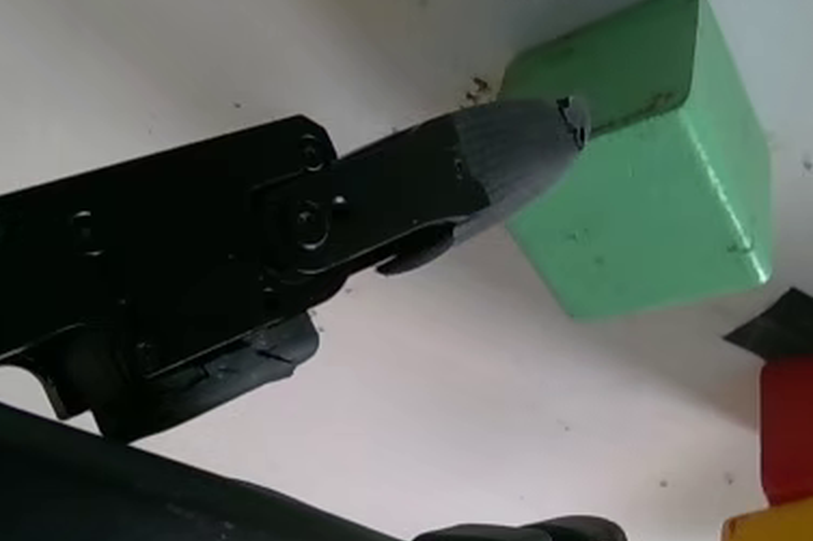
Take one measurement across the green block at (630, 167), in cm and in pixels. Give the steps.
True size: about 6.8 cm
Opposite edges: (574, 32), (686, 301)
Size in the image = sqrt((686 - 574)^2 + (301 - 32)^2) = 291 px
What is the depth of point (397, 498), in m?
0.400
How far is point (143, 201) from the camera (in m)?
0.086
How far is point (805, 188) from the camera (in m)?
0.218
